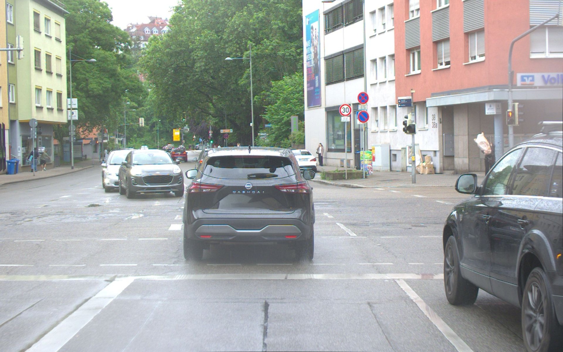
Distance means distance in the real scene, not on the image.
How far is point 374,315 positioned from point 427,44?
41.1 metres

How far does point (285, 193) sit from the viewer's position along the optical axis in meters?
12.9

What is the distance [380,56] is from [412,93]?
7.08 m

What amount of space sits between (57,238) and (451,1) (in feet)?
106

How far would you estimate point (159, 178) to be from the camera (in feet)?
103

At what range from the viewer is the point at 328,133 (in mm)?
71319

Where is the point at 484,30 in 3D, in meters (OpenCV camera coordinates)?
(8.69, -6.01, 42.71)

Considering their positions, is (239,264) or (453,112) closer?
(239,264)

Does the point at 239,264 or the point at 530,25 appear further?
the point at 530,25

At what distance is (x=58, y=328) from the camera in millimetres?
8716

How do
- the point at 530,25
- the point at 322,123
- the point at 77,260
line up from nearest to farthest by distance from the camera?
the point at 77,260
the point at 530,25
the point at 322,123

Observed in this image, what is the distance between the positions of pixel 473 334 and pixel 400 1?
47.2m

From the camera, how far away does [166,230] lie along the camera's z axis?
64.0ft

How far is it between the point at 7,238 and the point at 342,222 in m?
7.23

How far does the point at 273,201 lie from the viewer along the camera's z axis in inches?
510

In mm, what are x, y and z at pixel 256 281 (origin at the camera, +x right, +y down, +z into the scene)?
(-288, 1318, 12254)

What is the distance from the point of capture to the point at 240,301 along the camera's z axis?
10.6m

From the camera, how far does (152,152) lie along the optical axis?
33.5 m

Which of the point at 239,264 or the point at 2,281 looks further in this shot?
the point at 239,264

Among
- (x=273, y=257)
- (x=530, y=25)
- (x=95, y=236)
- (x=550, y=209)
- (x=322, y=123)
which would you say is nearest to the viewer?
(x=550, y=209)

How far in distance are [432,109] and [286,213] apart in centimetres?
3870

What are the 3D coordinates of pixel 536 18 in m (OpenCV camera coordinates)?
(10.53, -6.27, 41.22)

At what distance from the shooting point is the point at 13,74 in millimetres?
70116
